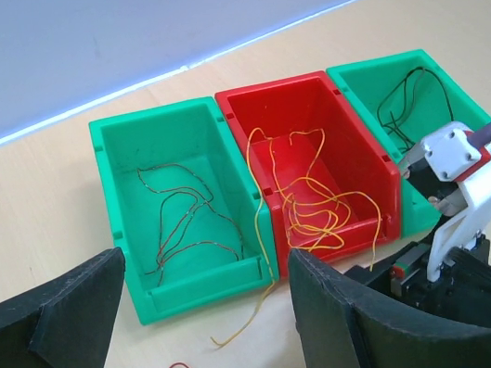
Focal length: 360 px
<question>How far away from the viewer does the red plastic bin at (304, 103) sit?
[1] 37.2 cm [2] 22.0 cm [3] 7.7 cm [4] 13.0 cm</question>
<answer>1</answer>
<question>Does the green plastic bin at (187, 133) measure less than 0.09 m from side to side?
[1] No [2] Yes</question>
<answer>1</answer>
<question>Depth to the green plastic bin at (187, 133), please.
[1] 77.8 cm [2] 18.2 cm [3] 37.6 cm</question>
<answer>3</answer>
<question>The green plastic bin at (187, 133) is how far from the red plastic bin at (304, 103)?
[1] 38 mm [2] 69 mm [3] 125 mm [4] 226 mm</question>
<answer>3</answer>
